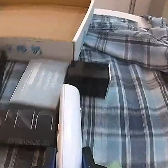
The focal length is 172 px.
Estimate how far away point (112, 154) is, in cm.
14.5
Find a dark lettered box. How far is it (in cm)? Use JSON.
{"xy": [18, 126], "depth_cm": 14.3}
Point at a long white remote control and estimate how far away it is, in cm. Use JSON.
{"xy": [70, 122], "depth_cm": 11.5}
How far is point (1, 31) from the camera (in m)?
0.256
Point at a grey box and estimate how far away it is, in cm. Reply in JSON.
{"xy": [38, 84], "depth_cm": 16.8}
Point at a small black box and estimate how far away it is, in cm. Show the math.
Pixel: (89, 78)
Opposite edges: (65, 76), (109, 81)
Size in the image = √((109 - 65)² + (81 - 76)²) = 44 px
Physical size ≈ 4.3 cm
Depth = focal length × physical size / size in the image = 172 × 4.3 / 44 = 16.8 cm
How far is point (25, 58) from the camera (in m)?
0.198
